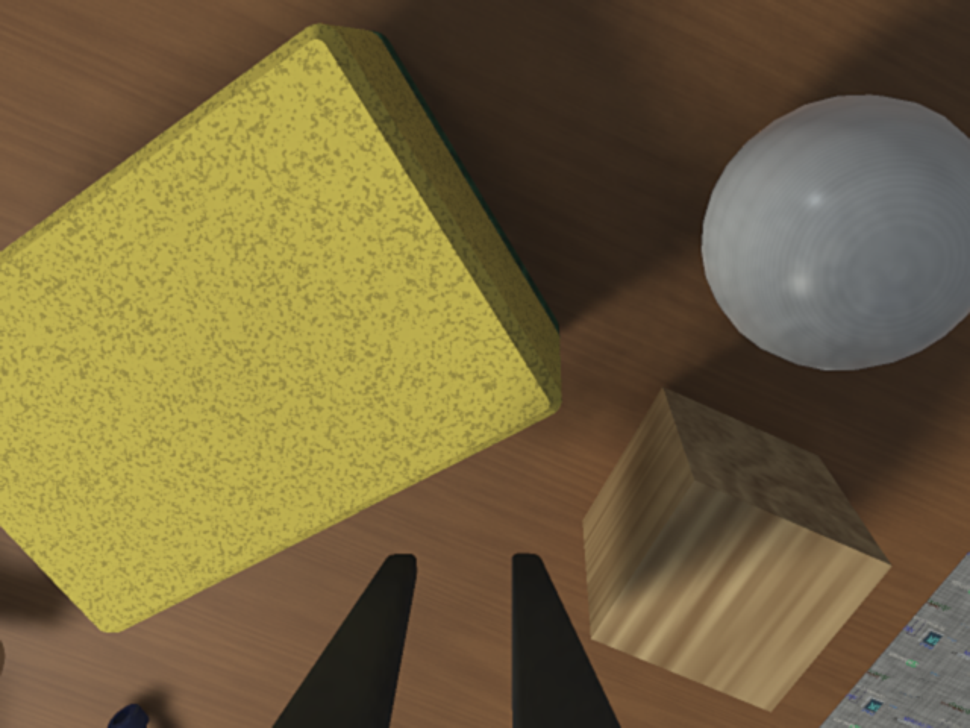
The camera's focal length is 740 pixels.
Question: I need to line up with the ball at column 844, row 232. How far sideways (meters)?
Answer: Roughly 0.053 meters right for the ball at column 844, row 232.

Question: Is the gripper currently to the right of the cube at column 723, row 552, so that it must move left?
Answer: Nope.

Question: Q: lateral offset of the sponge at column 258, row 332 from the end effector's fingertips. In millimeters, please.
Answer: 31 millimeters left, approximately.

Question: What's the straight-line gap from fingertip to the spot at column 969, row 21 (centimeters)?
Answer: Something like 13.1 centimeters.

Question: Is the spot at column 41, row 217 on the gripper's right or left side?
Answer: I'd say left.

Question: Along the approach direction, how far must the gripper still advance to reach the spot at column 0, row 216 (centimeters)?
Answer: The spot at column 0, row 216: 2.8 centimeters.

